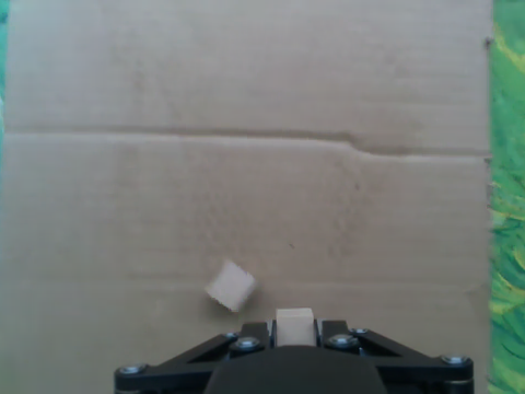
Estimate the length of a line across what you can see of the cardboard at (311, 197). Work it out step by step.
Physical size ≈ 29.3 cm
Edges: (1, 197), (486, 197)
Size in pixels = 486 − 1 = 485 px
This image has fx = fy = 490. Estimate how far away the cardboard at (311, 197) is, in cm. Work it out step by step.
Distance from the camera = focal length × physical size / size in pixels = 490 × 29.3 / 485 = 29.6 cm
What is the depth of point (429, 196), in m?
0.308
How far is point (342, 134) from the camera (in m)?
0.307
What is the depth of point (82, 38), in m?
0.301
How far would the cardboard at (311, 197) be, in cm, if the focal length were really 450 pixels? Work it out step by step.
Distance from the camera = focal length × physical size / size in pixels = 450 × 29.3 / 485 = 27.2 cm
